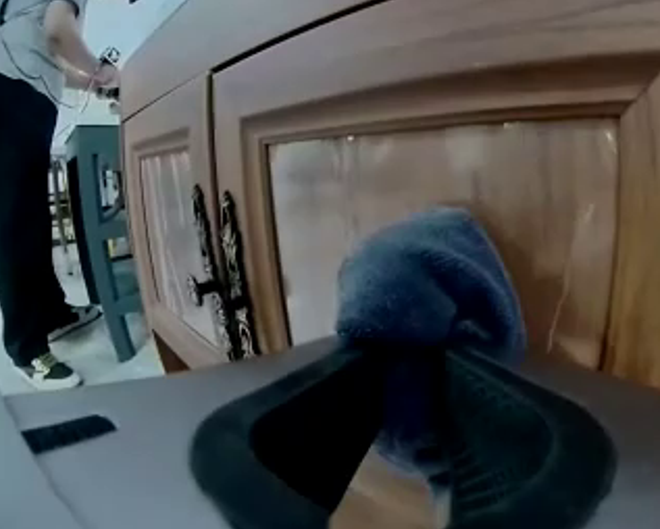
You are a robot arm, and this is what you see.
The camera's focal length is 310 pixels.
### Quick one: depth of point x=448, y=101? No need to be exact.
Its depth is about 4 inches.

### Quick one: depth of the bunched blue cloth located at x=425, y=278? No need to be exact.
Its depth is about 4 inches.

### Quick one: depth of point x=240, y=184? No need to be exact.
Its depth is about 7 inches.

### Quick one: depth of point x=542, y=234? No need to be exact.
Its depth is about 3 inches.

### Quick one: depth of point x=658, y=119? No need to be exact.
Its depth is about 2 inches.

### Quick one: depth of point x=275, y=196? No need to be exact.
Its depth is about 7 inches.

